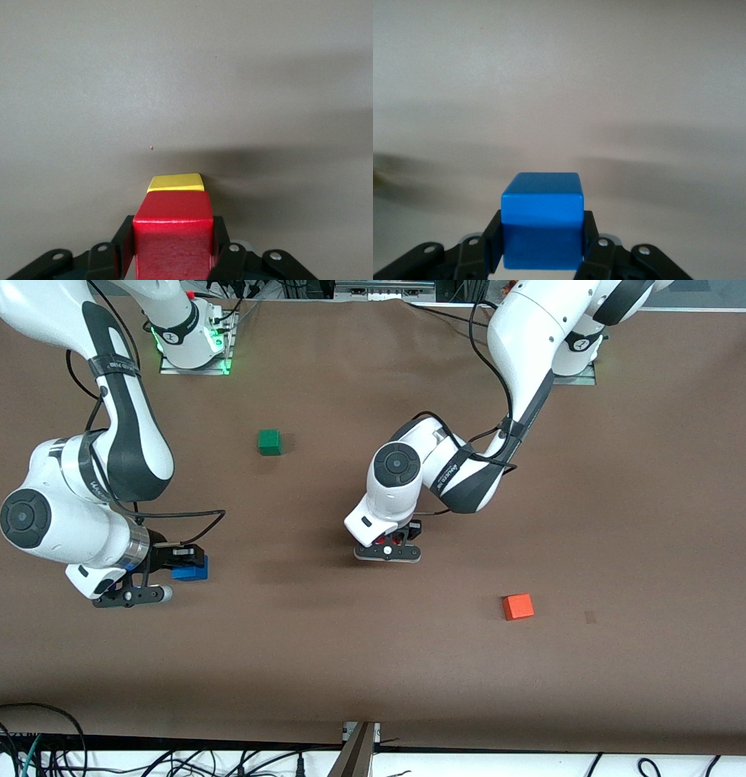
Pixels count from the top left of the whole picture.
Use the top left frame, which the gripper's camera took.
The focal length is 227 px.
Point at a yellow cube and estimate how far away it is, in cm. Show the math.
Location: (175, 183)
Edge pixels: (149, 183), (202, 182)
Size in pixels = √((202 - 149)² + (183 - 182)²) = 53 px
Physical size ≈ 4.9 cm
Depth = focal length · physical size / size in pixels = 227 · 4.9 / 53 = 21.0 cm
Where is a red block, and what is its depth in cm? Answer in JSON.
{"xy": [172, 233], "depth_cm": 13.6}
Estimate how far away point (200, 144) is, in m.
0.239
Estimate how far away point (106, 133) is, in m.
0.235
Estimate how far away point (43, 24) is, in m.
0.223
